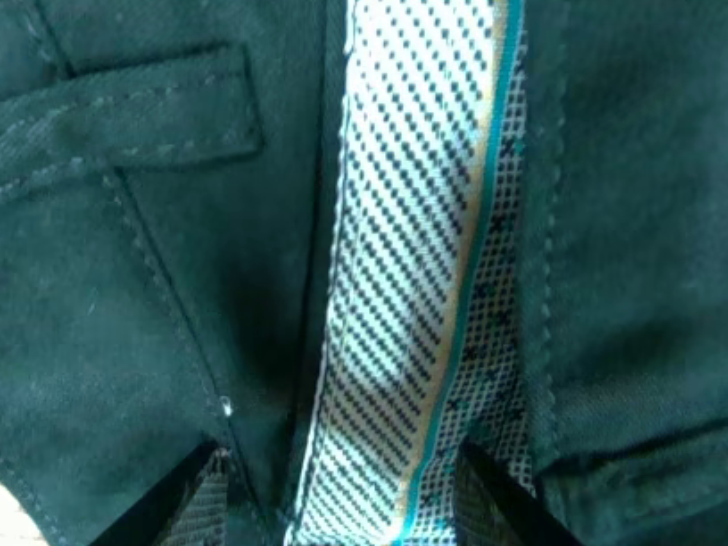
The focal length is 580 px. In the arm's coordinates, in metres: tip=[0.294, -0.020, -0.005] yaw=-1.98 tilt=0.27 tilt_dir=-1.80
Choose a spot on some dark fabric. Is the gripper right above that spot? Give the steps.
Dark fabric: at (718, 245)
Where the gripper would land: (328, 445)
Error right in the picture ≈ 0.069 m
Error up in the picture ≈ 0.033 m
Picture right, in the arm's axes = (cos(yaw), sin(yaw)) = (cos(-1.98), sin(-1.98)) = (-0.398, -0.917)
Picture up, in the arm's axes = (-sin(yaw), cos(yaw)) = (0.917, -0.398)
Move = error right * picture right + error up * picture up = 0.069 * (-0.398, -0.917) + 0.033 * (0.917, -0.398) = (0.003, -0.076) m
New position = tip + move = (0.294, -0.020) + (0.003, -0.076) = (0.297, -0.096) m
Length of the move = sqrt(0.003^2 + (-0.076)^2) = 0.076 m
Lined up (within 0.02 m)? 0.076 >= 0.02, so no
